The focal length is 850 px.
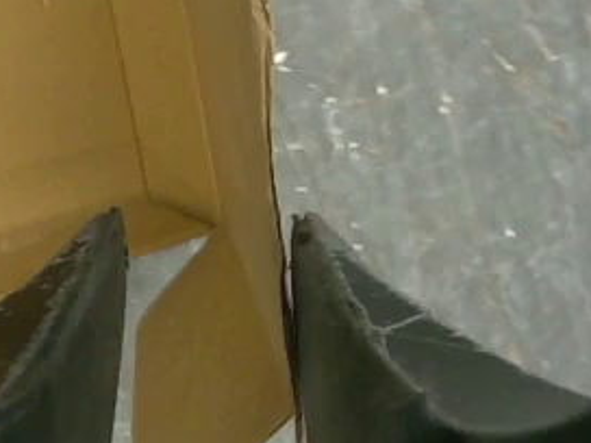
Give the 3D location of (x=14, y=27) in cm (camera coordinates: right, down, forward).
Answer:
(-12.7, -8.7, 36.6)

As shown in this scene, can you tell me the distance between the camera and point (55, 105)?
1.252 feet

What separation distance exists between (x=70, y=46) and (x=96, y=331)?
0.973 ft

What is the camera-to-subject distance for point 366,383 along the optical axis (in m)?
0.085

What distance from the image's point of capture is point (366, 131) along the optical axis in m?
0.502

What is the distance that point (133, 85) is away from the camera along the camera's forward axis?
1.293ft

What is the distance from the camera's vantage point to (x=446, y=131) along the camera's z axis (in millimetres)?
540

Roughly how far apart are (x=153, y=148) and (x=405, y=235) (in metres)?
0.196

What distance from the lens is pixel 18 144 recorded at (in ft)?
1.230

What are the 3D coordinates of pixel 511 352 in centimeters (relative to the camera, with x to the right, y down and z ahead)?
(14.7, 8.9, 61.0)

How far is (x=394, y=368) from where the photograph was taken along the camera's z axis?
83mm

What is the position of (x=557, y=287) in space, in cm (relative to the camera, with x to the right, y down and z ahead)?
(18.4, 4.5, 62.8)

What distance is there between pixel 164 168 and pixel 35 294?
0.963 ft

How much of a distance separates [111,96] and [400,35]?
7.62 inches

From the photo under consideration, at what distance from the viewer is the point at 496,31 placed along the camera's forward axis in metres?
0.553

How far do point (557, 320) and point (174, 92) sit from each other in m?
0.379

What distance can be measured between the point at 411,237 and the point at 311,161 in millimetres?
93

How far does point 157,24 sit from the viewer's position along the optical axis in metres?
0.360
